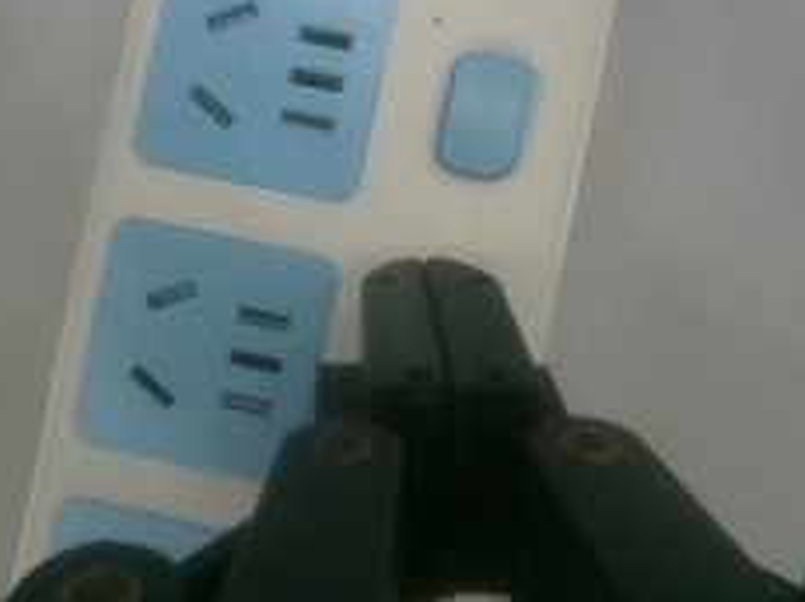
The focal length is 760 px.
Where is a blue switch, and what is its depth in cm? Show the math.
Pixel: (484, 127)
Opposite edges: (473, 178), (499, 51)
Size in the image = sqrt((499 - 473)**2 + (178 - 51)**2) = 130 px
Physical size ~ 1.8 cm
Distance from the camera = focal length * physical size / size in the image = 760 * 1.8 / 130 = 10.5 cm
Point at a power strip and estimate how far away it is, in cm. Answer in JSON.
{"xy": [355, 106], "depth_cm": 10.8}
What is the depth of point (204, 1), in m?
0.113
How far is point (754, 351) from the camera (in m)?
0.138
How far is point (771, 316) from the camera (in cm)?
13.8
